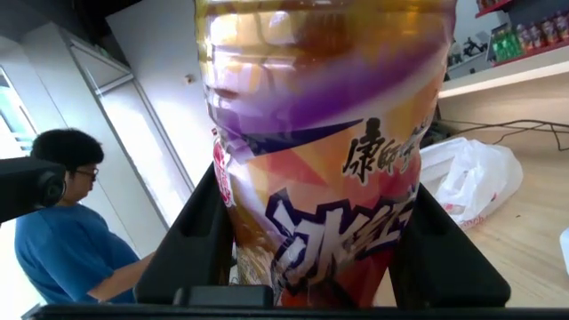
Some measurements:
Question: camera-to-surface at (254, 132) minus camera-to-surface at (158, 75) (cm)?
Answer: Roughly -318.3 cm.

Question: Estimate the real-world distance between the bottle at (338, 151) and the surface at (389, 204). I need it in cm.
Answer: Around 2.3 cm, point to point.

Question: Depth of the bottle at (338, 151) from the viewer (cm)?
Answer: The camera is 6.3 cm from the bottle at (338, 151).

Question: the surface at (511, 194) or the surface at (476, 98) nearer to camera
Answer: The surface at (511, 194) is nearer.

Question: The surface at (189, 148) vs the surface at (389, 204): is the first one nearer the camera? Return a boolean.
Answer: false

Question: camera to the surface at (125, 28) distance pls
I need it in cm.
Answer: Roughly 317.2 cm from the viewpoint.

